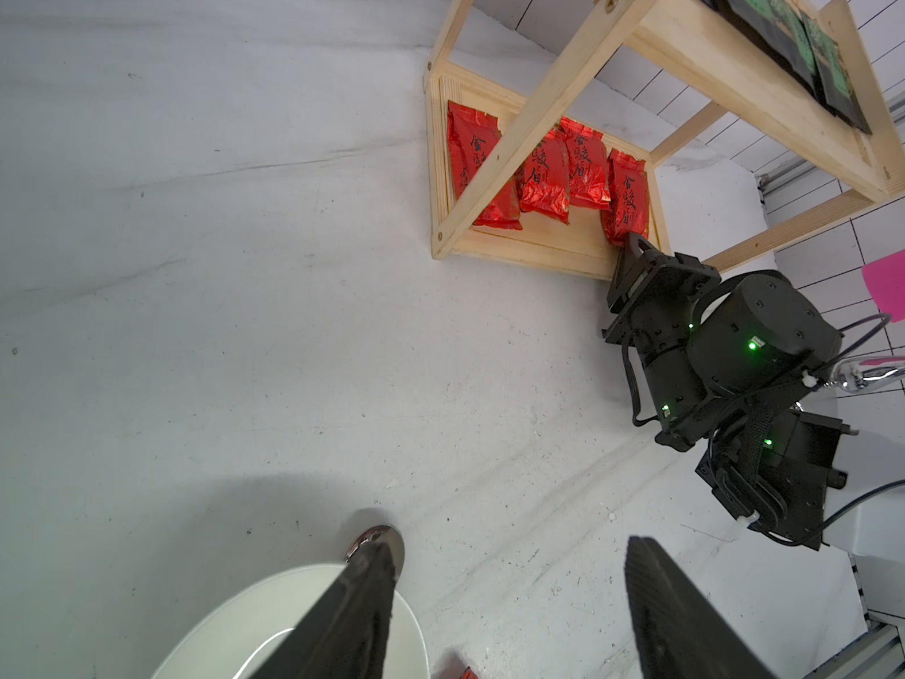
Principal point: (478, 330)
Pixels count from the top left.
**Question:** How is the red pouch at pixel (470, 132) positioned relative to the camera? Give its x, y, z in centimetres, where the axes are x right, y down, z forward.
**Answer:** (-2.2, -15.8, 32.0)

